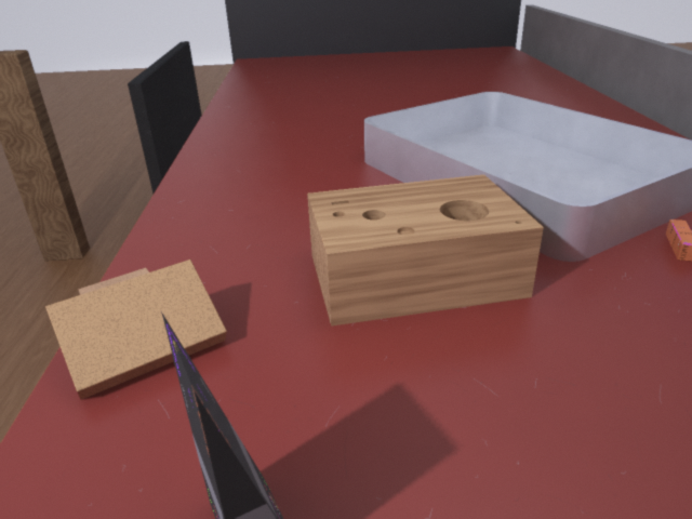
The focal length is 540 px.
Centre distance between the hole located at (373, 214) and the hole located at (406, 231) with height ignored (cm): 4
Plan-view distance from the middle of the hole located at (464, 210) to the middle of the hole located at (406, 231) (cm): 7
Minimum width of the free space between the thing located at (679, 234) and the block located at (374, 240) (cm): 16
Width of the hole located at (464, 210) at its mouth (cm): 4
